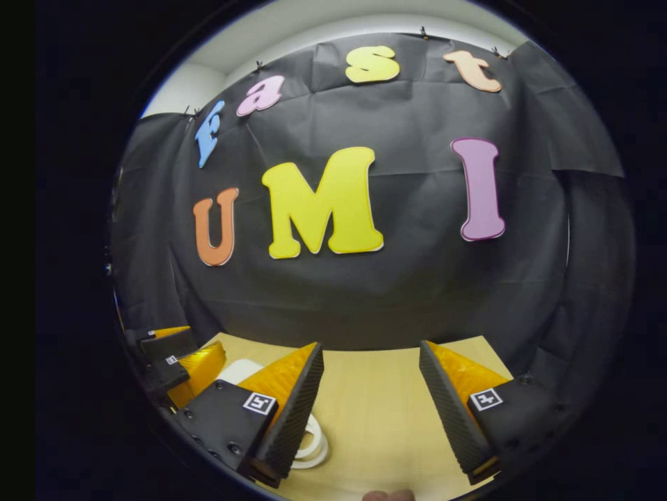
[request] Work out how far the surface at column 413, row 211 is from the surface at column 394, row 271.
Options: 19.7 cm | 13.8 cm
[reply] 19.7 cm
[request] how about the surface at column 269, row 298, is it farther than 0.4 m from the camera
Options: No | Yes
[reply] Yes
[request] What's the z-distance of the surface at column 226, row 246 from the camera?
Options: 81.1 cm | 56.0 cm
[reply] 81.1 cm
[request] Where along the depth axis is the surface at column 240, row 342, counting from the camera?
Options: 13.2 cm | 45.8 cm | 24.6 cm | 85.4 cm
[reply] 85.4 cm
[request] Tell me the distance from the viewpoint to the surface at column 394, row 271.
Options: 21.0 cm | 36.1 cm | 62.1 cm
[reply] 62.1 cm
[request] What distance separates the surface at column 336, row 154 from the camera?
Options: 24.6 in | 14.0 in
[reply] 24.6 in
